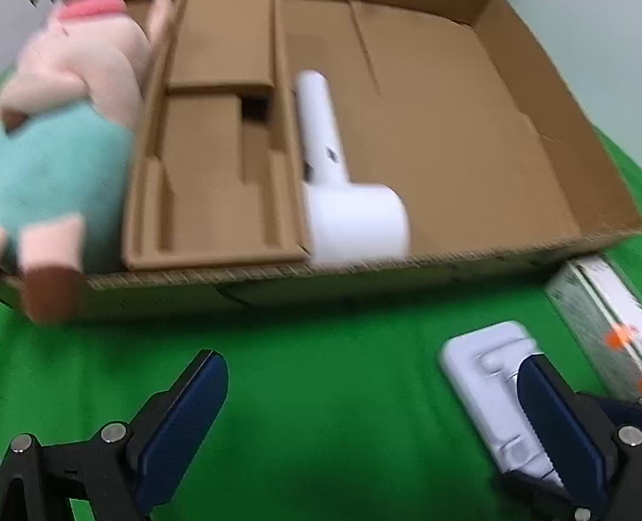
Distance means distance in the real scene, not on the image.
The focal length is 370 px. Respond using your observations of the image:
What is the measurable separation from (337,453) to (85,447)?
0.436 feet

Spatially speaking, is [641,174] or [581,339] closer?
[581,339]

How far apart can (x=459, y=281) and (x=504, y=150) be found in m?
0.15

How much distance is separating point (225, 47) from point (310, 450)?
246 mm

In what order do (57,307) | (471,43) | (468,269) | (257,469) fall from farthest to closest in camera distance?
(471,43) > (468,269) > (257,469) > (57,307)

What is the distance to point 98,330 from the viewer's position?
0.19m

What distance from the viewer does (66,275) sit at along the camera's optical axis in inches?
4.68

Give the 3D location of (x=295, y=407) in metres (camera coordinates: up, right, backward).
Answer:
(-0.076, -0.015, -0.183)

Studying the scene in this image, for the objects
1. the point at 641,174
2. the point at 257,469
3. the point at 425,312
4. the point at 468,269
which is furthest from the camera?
the point at 641,174

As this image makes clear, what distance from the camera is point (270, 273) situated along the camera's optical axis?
147 mm

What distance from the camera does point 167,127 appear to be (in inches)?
7.68

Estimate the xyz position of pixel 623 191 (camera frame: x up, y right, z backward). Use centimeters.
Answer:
(5.6, 24.7, -22.9)

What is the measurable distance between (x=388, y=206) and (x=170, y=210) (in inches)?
4.32

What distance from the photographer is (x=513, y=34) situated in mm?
321

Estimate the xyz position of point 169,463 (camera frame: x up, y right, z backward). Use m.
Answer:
(-0.048, -0.038, -0.074)

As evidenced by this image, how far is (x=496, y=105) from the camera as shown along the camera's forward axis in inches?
12.80

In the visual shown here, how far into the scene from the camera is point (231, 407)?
17.8 cm

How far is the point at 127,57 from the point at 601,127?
843 millimetres

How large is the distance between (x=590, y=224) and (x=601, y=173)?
48 millimetres

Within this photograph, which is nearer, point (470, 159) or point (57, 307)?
point (57, 307)

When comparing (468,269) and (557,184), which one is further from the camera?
(557,184)

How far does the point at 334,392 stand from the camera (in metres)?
0.19

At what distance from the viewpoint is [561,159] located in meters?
0.29
